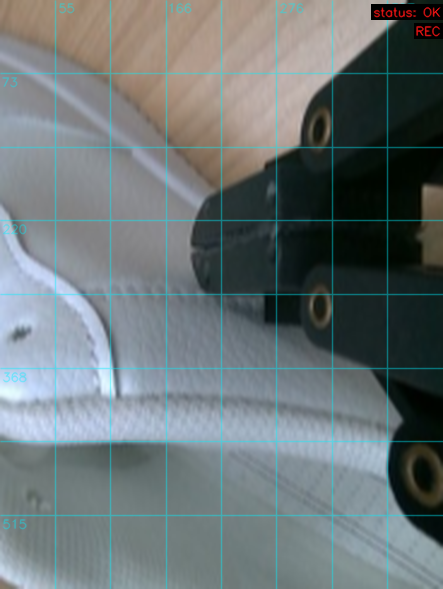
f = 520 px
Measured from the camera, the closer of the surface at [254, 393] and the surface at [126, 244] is the surface at [254, 393].
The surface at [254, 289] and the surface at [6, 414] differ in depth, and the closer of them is the surface at [254, 289].
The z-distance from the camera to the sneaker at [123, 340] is 9.4 cm.
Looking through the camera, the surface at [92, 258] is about 11.1 cm away.
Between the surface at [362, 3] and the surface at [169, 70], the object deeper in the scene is the surface at [169, 70].
